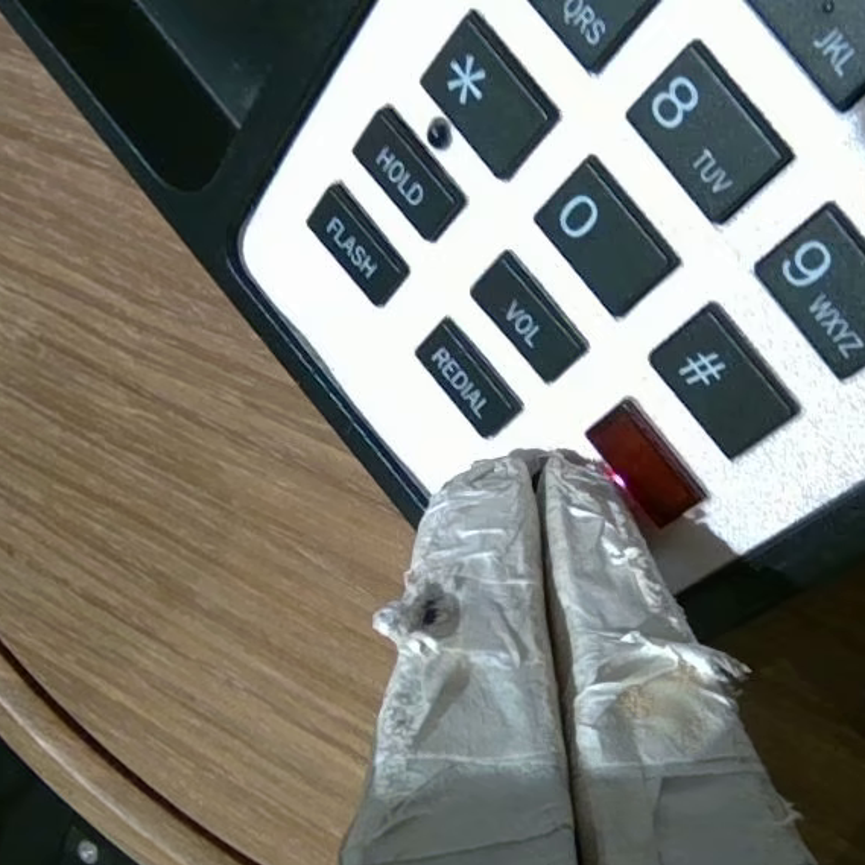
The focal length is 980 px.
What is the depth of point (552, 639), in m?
0.101
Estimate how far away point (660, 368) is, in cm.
10.5
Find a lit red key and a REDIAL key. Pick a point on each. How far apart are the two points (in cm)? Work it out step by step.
Lit red key: pixel (643, 464), depth ≈ 11.2 cm
REDIAL key: pixel (470, 377), depth ≈ 11.9 cm
Difference across the image ≈ 2.2 cm
Depth difference = 11.9 - 11.2 = 0.7 cm
Straight-line distance = √(difference across the image² + depth difference²) = √(2.2² + 0.7²) = 2.3 cm
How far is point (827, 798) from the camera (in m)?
0.152
